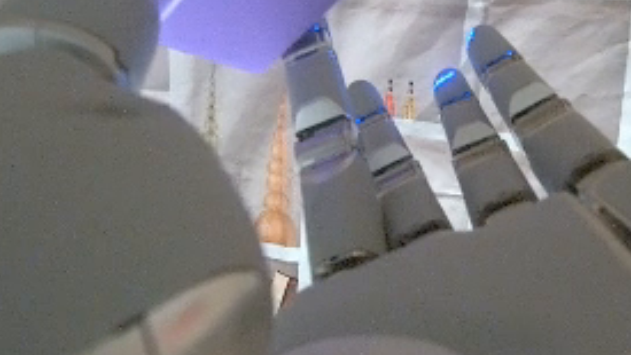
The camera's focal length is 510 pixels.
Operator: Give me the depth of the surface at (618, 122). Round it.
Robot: 0.45 m.
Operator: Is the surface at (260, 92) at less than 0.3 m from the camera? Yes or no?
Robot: No.
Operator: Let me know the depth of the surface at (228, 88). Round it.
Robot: 0.67 m.
